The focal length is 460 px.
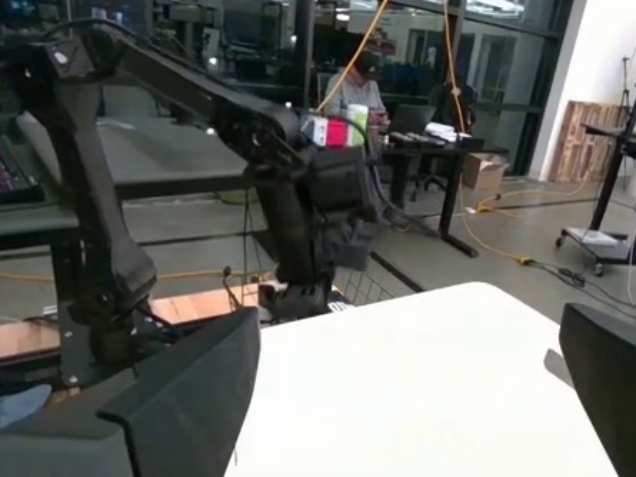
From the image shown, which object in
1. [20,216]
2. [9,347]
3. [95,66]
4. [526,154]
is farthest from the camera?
[526,154]

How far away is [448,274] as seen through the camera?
2941 millimetres

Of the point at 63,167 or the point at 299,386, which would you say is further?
the point at 63,167

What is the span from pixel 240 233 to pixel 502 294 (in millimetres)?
2921

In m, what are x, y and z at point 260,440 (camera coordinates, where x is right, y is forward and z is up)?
(-0.054, 0.454, -0.196)

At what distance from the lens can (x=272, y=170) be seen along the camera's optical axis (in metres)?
0.514

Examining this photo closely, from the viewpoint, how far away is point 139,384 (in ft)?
0.230

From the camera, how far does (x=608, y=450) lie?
0.083 metres

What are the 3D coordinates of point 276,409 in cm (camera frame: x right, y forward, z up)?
(-3.8, 44.8, -16.4)

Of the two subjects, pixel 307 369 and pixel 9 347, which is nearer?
pixel 307 369

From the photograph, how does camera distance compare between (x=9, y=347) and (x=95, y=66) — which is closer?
(x=95, y=66)

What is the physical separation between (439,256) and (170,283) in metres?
1.751

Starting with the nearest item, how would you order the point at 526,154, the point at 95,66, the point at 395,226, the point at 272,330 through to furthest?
the point at 272,330 < the point at 95,66 < the point at 395,226 < the point at 526,154

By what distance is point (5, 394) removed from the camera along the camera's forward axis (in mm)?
617

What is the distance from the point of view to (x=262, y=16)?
11.650 ft

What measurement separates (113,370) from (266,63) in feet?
11.159

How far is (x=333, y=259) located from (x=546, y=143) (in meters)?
5.302

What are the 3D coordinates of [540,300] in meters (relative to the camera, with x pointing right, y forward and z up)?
(1.374, 2.693, -0.383)

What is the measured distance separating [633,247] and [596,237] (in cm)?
29.8

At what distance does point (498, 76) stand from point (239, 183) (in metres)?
4.449

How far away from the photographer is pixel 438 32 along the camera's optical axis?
4106 millimetres

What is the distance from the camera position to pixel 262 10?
353.8 centimetres

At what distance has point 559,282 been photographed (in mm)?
2933
